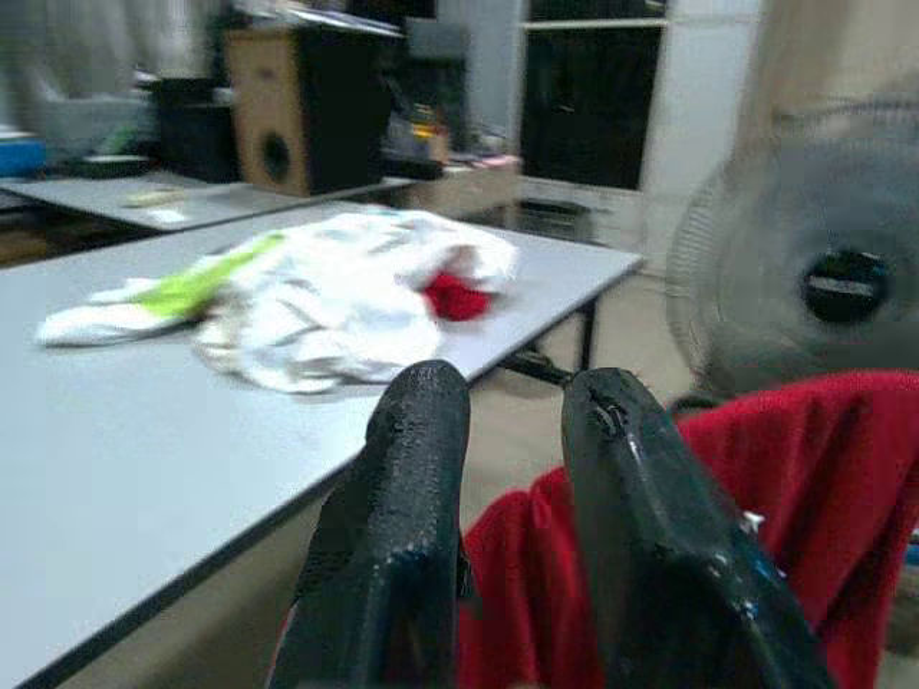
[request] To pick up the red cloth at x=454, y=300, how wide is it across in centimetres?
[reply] 6.8 centimeters wide.
